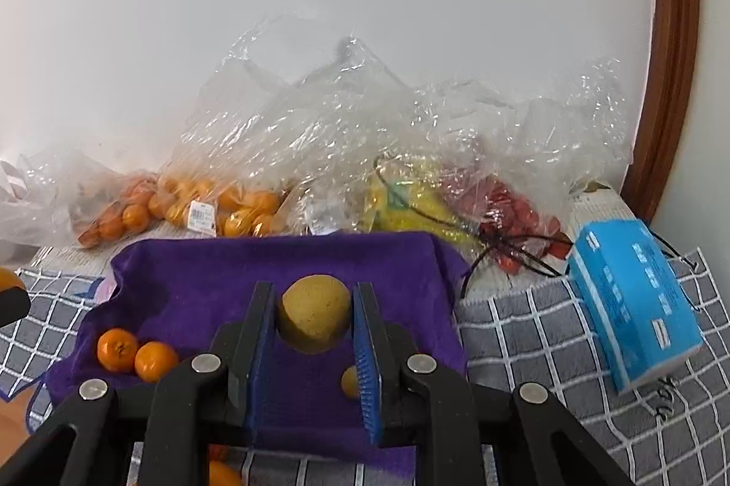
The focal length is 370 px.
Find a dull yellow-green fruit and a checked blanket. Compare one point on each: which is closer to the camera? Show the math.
Dull yellow-green fruit: pixel (313, 311), depth ≈ 11.0 cm
Checked blanket: pixel (549, 331), depth ≈ 27.1 cm
Compare the depths: 11.0 < 27.1
Closer to the camera: dull yellow-green fruit
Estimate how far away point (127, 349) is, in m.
0.292
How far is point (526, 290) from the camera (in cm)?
31.1
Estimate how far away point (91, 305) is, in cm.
38.2
